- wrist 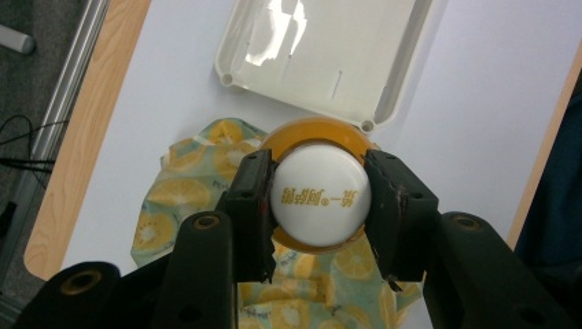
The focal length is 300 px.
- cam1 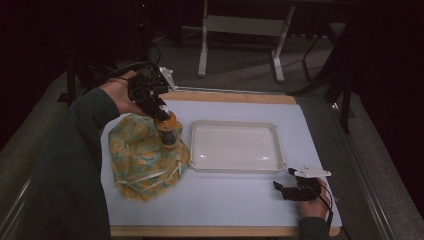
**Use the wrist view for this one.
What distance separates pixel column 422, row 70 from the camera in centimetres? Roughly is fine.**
34 cm

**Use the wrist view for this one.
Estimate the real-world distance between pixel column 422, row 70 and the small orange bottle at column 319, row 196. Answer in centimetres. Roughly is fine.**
31 cm

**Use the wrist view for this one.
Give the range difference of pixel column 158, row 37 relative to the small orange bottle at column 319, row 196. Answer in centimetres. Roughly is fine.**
29 cm

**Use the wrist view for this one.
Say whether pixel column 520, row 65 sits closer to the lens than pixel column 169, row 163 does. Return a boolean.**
false

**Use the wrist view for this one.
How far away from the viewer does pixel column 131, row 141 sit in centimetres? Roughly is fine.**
39 cm

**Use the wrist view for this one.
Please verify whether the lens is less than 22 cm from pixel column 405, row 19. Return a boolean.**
false

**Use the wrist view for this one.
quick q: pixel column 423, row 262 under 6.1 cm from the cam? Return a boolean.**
false

